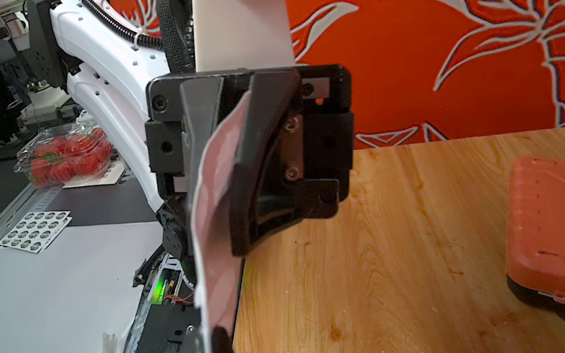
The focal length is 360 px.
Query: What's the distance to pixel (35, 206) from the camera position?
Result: ~71.8 cm
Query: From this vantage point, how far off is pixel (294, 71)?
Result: ~15.3 cm
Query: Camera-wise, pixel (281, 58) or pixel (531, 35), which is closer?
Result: pixel (281, 58)
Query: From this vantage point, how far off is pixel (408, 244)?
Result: ~52.7 cm
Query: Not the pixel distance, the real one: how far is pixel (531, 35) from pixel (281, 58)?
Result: ~63.7 cm
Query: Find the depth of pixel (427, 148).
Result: ~69.0 cm
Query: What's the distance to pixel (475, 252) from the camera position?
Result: ~50.7 cm
